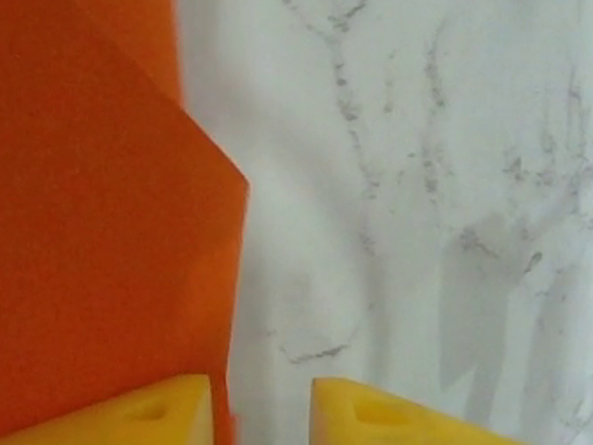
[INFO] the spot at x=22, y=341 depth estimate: 69 millimetres
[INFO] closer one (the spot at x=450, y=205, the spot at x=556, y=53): The spot at x=450, y=205
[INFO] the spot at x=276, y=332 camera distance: 121 millimetres
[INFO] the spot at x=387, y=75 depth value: 134 millimetres
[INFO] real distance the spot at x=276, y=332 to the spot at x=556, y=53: 142 millimetres
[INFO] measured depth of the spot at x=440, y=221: 167 millimetres
